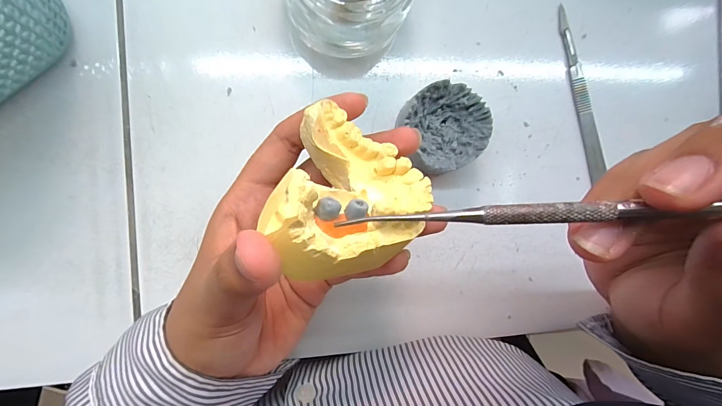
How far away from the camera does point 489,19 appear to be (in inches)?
8.89

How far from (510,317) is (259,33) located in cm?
24.3

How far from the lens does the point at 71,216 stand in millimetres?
195

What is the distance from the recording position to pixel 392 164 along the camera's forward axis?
0.14 m

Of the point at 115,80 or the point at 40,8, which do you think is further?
the point at 115,80

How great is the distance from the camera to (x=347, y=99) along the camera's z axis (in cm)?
14.4

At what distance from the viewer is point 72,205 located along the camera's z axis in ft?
0.64

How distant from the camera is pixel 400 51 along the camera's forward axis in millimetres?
218

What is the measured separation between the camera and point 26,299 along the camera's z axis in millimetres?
193

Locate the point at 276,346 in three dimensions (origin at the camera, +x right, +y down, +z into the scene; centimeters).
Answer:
(-4.2, 7.1, 17.1)

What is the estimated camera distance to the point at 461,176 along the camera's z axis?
22.7 cm

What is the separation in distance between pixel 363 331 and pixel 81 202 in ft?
0.60

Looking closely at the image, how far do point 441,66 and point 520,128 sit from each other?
68 millimetres

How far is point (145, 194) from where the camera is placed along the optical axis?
0.20m

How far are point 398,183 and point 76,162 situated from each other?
0.18 meters

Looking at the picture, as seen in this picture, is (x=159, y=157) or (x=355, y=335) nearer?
(x=159, y=157)

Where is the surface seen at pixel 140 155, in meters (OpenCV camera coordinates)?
(-0.127, -0.027, 0.199)

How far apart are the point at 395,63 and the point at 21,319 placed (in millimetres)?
262

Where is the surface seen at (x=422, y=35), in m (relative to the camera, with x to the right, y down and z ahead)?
(0.039, -0.107, 0.220)

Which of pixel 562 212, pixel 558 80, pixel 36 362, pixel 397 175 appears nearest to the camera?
pixel 562 212

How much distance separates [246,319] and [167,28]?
6.79 inches

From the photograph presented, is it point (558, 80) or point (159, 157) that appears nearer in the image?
point (159, 157)

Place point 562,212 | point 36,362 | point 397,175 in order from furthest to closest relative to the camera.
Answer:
point 36,362 > point 397,175 > point 562,212
